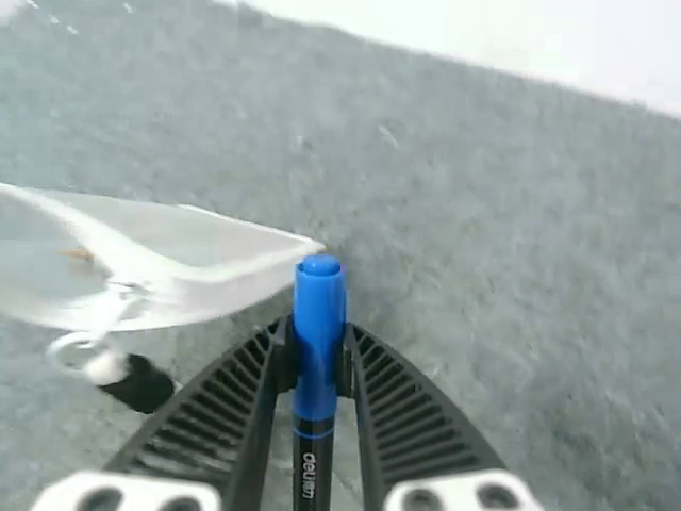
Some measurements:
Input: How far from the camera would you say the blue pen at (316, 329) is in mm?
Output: 125
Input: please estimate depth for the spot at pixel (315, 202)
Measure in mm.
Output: 384
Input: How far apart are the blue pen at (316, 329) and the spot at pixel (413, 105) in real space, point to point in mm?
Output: 355
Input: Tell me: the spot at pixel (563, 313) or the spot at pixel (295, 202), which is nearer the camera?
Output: spot at pixel (563, 313)
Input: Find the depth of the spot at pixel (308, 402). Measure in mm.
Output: 131
